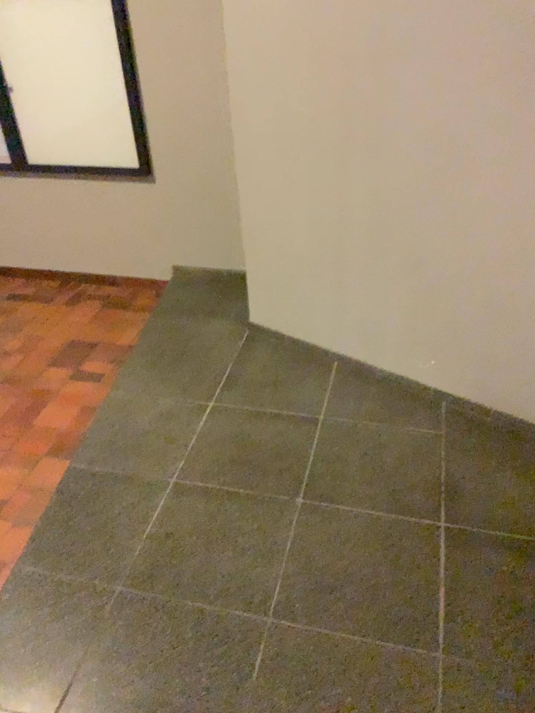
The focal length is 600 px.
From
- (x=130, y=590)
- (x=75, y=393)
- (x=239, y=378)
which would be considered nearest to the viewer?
(x=130, y=590)

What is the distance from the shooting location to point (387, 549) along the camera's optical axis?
2301 millimetres

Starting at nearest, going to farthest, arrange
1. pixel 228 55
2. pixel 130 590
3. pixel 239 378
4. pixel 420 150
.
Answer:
pixel 130 590
pixel 420 150
pixel 228 55
pixel 239 378

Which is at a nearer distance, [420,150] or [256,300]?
[420,150]

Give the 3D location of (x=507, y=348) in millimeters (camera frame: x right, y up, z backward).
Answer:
(1079, 3, -2668)

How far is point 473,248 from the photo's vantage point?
2535mm

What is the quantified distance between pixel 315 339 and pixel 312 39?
5.02 ft

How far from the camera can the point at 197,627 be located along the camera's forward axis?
6.80ft

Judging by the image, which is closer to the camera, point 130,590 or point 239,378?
point 130,590

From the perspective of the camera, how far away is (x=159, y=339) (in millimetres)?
3611

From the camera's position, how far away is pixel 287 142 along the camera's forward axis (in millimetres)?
2848

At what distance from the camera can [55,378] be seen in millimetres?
3594

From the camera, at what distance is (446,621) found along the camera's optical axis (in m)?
2.05

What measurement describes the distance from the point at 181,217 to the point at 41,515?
7.46 ft

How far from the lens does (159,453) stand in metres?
2.80

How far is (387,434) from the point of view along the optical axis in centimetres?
283

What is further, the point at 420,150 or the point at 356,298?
the point at 356,298

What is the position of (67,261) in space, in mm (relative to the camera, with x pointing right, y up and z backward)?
(-1542, 673, -4602)

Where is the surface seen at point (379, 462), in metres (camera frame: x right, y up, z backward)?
(0.51, -0.51, -2.69)

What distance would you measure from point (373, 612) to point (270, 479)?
2.44ft

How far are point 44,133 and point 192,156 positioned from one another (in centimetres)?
105

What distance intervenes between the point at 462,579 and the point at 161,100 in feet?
10.3

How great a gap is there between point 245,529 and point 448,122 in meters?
1.81
